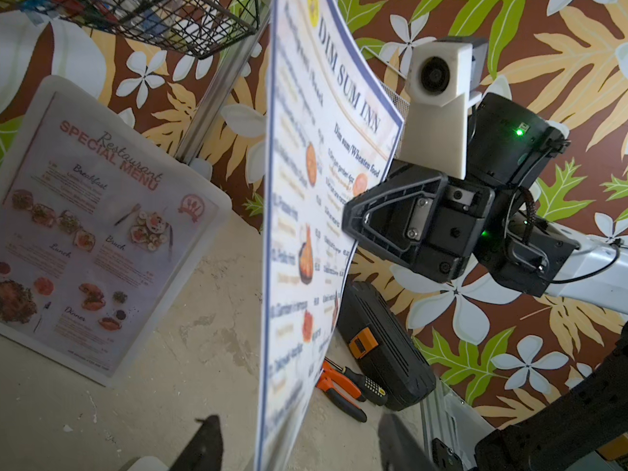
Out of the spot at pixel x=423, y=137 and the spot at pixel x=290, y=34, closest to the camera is the spot at pixel x=290, y=34.
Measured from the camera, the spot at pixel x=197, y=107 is 70.1 cm away.
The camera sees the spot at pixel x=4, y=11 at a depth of 29.2 cm.
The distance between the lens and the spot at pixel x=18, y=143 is 25.5 cm.
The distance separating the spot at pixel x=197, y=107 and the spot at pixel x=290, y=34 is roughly 67.9 cm.
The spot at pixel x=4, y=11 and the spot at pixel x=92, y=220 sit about 19.9 cm from each other.
